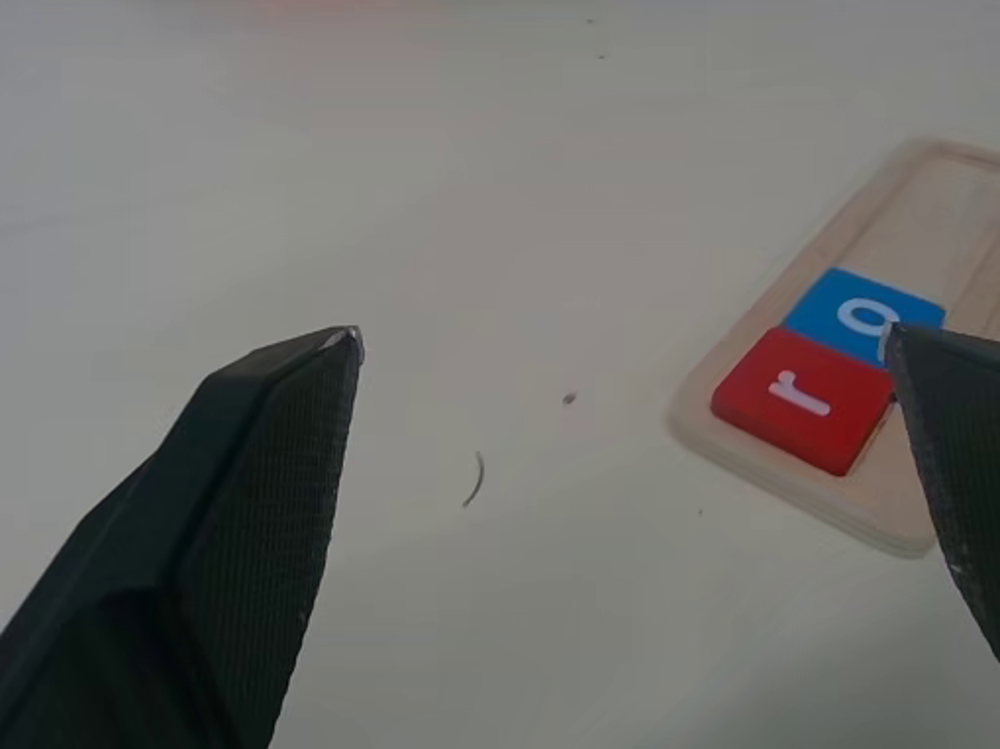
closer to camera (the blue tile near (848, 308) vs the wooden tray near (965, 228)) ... The blue tile.
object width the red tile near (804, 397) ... 3.1 cm.
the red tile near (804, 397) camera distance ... 16.5 cm.
